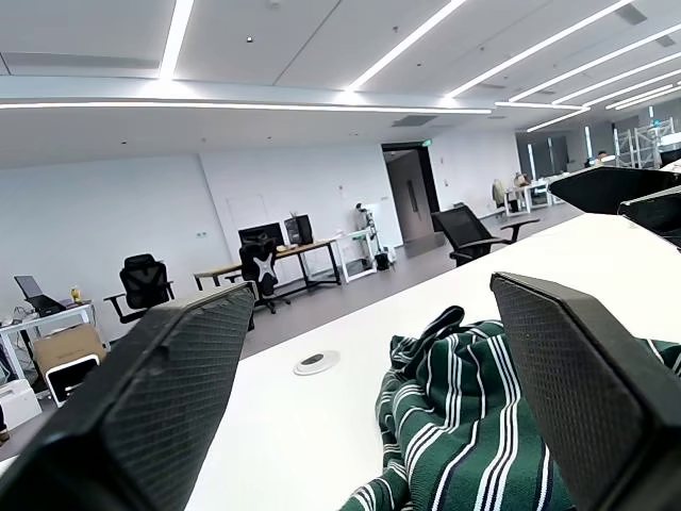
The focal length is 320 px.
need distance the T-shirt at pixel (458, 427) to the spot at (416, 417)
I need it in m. 0.032 m
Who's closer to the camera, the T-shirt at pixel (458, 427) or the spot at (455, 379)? the T-shirt at pixel (458, 427)
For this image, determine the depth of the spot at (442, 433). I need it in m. 0.215 m
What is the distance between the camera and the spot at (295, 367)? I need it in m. 0.467 m
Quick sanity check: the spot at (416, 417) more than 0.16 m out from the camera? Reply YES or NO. YES
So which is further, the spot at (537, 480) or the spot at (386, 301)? the spot at (386, 301)
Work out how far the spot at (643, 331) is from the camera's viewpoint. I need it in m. 0.334 m
